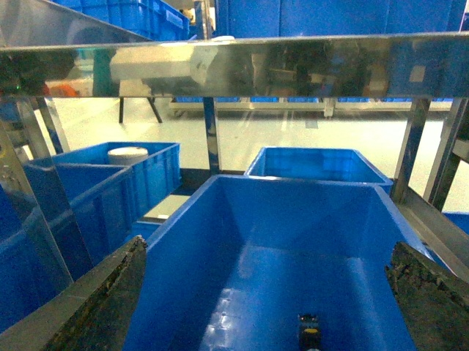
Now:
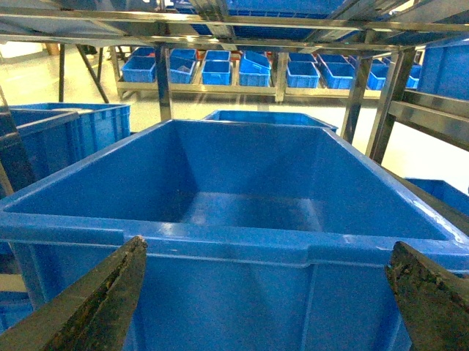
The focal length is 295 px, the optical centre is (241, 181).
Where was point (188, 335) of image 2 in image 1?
out of view
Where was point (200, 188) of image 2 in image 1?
[245, 242]
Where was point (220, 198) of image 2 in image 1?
[265, 253]
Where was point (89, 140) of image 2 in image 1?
[141, 186]
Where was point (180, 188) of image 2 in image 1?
[226, 240]
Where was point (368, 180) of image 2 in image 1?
hidden
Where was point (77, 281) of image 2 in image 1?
on the gripper
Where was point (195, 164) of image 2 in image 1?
[240, 218]
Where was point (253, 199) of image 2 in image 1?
[300, 257]
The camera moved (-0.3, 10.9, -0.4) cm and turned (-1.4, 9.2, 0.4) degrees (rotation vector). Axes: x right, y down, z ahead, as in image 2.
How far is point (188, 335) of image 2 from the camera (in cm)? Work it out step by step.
In image 1: out of view, so can't triangulate
Depth by eye: about 24.2 cm
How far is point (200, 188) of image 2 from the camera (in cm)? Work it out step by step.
In image 1: (245, 242)
Lens distortion: small
Without the rotation = (245, 242) rotated by (1.4, -9.2, -0.4) degrees = (198, 235)
Shift in y = 235 - 188 = 47 px
Pixels from centre = 235 - 181 = 54 px
Depth = (focal length * move down - pixels from centre * move ahead) / shift = (295 * 10.9 - 54 * (-0.4)) / 47 = (3215.5 - (-21.6)) / 47 = 3237.1 / 47 = 68.9 cm
